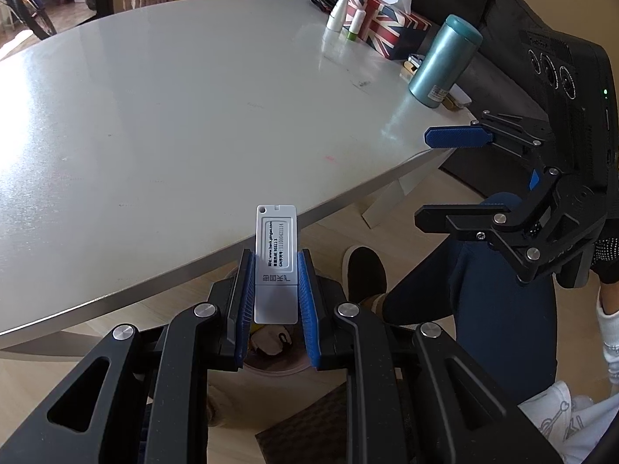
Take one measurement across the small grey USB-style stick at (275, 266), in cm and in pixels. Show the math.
True size ≈ 5.8 cm
Endpoints: (275, 324), (277, 204)
Size in the image = sqrt((277 - 275)^2 + (324 - 204)^2) = 120 px
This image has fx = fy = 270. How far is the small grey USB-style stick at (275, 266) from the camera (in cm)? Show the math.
Depth = focal length * true size / size in the image = 270 * 5.8 / 120 = 13.1 cm
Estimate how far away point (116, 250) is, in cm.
18.2
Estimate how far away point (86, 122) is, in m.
0.238
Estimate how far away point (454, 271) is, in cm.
28.7
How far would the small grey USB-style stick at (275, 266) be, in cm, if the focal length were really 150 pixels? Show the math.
Depth = focal length * true size / size in the image = 150 * 5.8 / 120 = 7.2 cm
